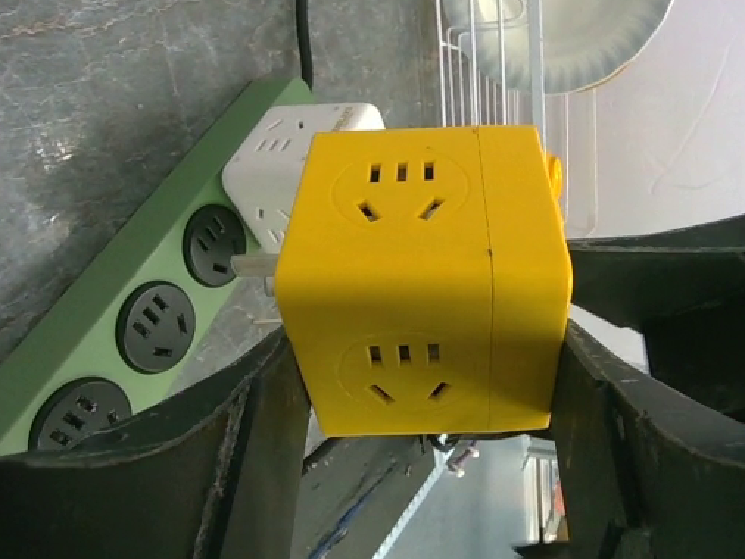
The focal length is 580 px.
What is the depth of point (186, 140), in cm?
27.5
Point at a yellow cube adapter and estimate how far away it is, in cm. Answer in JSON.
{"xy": [423, 280], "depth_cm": 11.1}
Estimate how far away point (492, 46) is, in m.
0.525
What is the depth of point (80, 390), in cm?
19.6
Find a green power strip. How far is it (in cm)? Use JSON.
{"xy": [72, 344], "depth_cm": 19.8}
